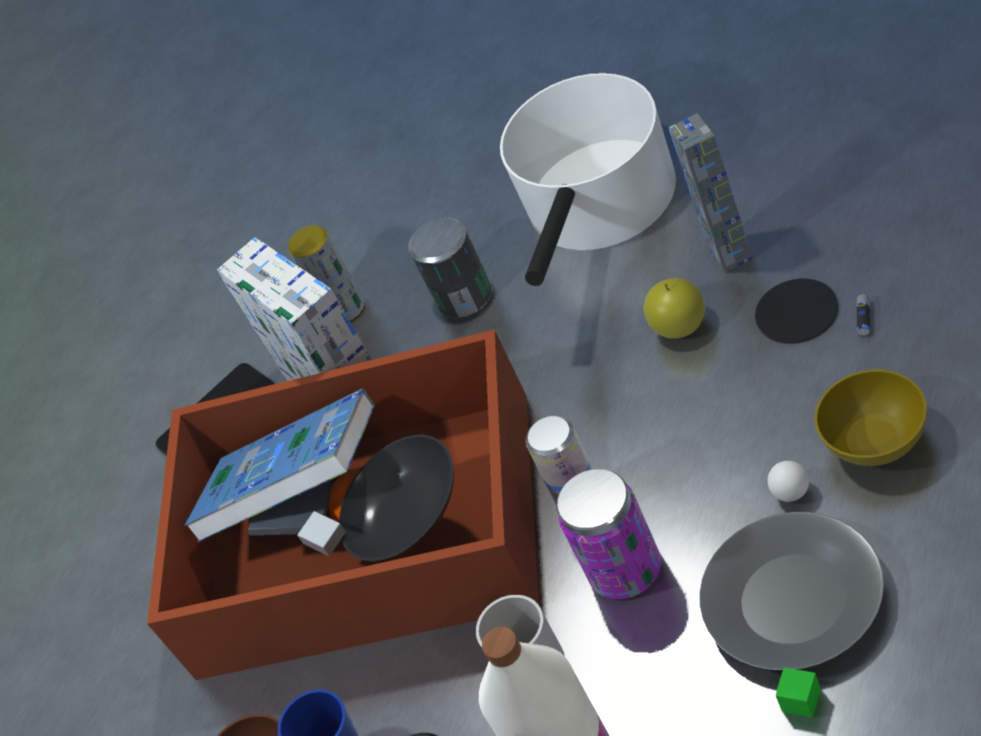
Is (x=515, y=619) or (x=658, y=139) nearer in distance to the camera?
(x=515, y=619)

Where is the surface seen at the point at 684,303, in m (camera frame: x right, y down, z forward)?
(0.221, -0.074, 2.009)

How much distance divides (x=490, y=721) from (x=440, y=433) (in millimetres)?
601

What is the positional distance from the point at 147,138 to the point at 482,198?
2.024ft

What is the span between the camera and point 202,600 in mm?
2000

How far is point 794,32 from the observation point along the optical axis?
2.335m

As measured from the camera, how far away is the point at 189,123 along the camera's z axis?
8.667 ft

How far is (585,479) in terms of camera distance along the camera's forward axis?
5.883 ft

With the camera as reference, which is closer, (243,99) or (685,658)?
(685,658)

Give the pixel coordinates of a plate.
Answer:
(791, 590)

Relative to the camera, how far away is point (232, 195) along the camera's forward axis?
8.187ft

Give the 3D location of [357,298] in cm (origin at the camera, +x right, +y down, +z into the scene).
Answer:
(-16.9, -8.8, 224.0)

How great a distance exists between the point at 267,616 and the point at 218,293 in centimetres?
63.1

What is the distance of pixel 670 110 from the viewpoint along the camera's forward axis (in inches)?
91.11

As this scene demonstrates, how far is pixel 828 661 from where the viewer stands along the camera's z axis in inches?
67.82

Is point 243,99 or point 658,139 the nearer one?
point 658,139

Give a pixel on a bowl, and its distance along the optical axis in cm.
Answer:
[871,417], 188.8 cm

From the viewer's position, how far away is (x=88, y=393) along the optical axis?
7.624 feet

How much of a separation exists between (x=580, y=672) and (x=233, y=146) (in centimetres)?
109.9
